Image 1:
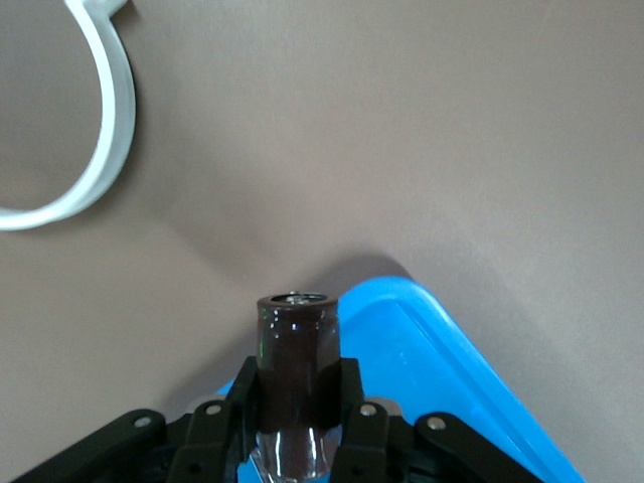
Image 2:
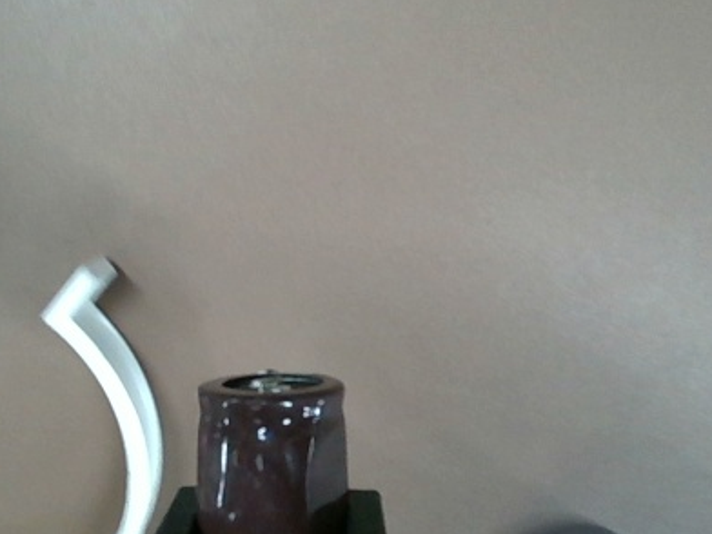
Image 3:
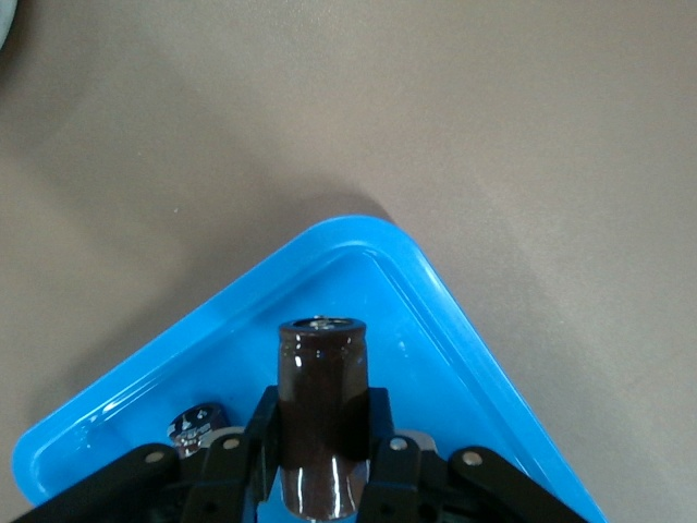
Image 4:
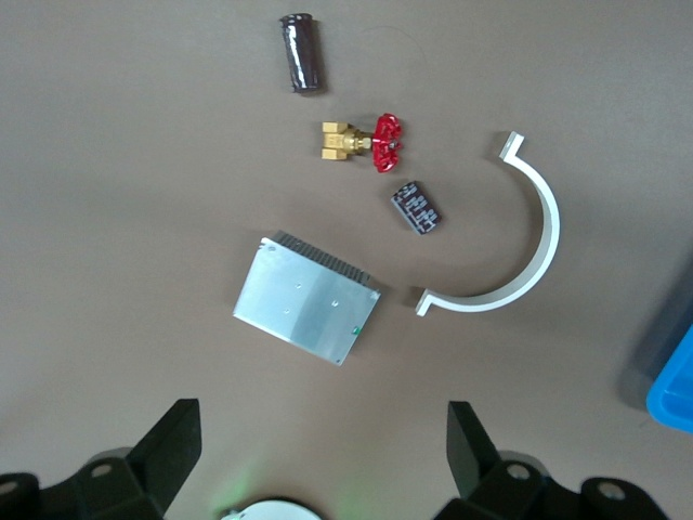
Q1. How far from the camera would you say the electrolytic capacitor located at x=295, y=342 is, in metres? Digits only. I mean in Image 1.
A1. 0.129

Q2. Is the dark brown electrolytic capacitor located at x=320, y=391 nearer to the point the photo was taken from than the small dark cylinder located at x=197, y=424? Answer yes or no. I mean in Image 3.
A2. yes

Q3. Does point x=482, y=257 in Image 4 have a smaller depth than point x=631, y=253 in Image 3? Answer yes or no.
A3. no

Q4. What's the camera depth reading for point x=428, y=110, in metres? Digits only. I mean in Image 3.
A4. 0.201

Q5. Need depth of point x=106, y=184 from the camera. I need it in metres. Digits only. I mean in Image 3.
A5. 0.217

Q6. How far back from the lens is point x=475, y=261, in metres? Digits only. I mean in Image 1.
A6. 0.264

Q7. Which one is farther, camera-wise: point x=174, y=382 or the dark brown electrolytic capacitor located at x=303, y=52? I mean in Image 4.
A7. point x=174, y=382

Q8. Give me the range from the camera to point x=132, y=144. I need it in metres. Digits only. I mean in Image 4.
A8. 0.438

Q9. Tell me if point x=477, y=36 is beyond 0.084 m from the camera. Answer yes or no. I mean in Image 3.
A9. yes

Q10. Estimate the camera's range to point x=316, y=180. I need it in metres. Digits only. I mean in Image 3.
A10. 0.212

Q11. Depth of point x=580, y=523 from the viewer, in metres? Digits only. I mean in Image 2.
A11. 0.304

